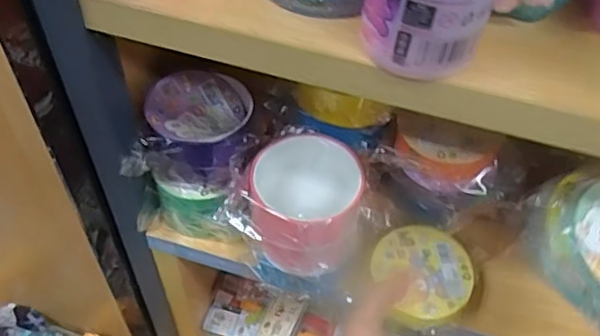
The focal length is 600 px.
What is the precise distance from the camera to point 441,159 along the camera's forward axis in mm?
453

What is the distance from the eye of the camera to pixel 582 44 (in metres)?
0.33

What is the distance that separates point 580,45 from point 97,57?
0.29 m

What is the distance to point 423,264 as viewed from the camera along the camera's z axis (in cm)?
49.7

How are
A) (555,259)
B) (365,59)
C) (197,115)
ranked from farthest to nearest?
(197,115) > (555,259) > (365,59)

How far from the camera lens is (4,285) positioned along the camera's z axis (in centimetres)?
82.5

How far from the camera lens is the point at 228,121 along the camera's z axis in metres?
0.49

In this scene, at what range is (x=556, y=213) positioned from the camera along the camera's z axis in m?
0.38

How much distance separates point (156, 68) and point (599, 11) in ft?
1.12

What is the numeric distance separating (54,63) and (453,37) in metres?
0.26

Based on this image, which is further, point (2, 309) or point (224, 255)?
point (2, 309)

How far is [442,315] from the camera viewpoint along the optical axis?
0.47m

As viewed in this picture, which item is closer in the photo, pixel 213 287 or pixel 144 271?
pixel 144 271

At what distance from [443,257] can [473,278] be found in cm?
2.9

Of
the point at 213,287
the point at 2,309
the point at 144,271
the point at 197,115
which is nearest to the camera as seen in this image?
the point at 197,115

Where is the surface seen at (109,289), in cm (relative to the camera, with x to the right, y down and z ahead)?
(-22.9, 14.7, 71.9)

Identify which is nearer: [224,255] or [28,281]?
[224,255]

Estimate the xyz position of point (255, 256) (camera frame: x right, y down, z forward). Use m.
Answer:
(-0.037, 0.072, 0.491)

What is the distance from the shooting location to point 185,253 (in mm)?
559

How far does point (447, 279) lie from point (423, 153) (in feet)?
0.36

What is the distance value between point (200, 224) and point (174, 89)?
12.3 cm

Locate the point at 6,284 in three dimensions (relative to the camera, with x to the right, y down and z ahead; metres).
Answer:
(-0.405, 0.161, 0.824)

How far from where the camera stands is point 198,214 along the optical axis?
50.3cm
